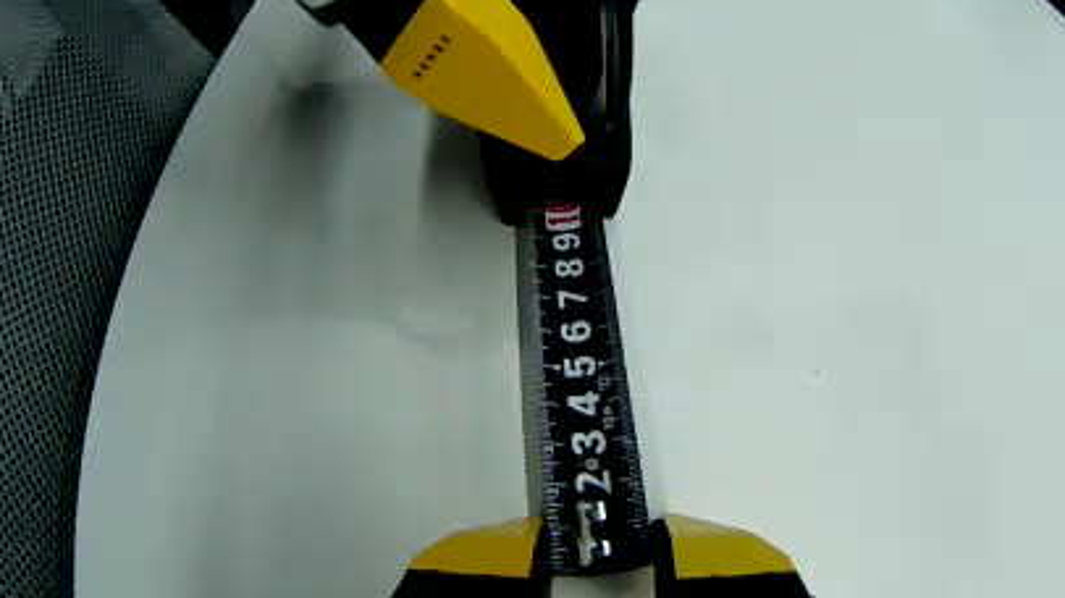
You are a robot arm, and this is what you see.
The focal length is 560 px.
Width of the black tape measure please. Tell me briefly.
The black tape measure measures 2.3 cm across.
distance from camera to the black tape measure? Tell me briefly.
The camera is separated from the black tape measure by 11.4 cm.
